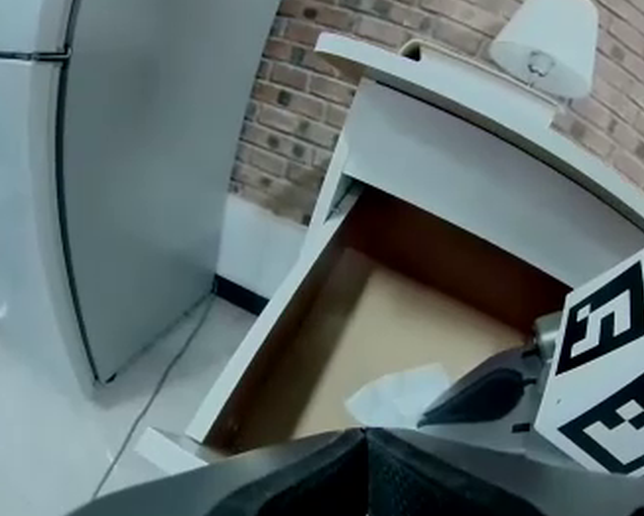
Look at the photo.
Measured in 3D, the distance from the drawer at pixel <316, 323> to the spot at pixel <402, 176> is 0.17 m.
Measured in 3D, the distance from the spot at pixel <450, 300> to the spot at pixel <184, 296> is 0.76 m.
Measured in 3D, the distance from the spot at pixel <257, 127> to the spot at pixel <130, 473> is 0.92 m.
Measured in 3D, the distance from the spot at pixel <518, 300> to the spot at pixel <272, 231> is 0.72 m.
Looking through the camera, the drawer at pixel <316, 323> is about 0.31 m away.
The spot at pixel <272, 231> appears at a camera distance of 0.92 m.
